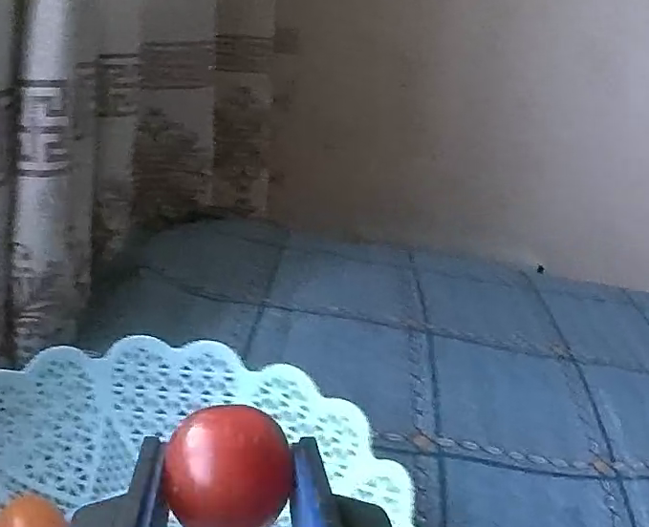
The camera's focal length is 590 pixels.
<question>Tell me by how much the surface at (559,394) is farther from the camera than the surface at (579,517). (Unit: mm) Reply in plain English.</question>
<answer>Behind the surface at (579,517), at a greater camera distance, sits the surface at (559,394), by 104 mm.</answer>
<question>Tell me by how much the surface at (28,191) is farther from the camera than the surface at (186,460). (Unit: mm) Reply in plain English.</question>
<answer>Behind the surface at (186,460), at a greater camera distance, sits the surface at (28,191), by 165 mm.</answer>
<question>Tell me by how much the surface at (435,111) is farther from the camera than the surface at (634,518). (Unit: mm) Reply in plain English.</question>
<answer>Behind the surface at (634,518), at a greater camera distance, sits the surface at (435,111), by 843 mm.</answer>
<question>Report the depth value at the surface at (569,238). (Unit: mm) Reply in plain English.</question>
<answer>The camera depth at the surface at (569,238) is 1207 mm.</answer>
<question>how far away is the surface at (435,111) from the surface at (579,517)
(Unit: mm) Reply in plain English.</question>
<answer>In the real scene, the surface at (579,517) and the surface at (435,111) are separated by 957 mm, point to point.</answer>
